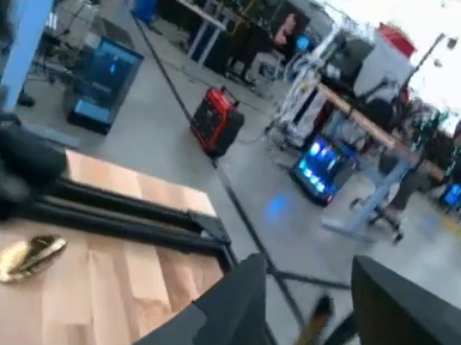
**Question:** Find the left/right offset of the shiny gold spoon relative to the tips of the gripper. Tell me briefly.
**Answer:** About 24.3 cm left, I think.

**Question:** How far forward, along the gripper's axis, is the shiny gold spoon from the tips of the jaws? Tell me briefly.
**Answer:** Around 22.8 cm to go.

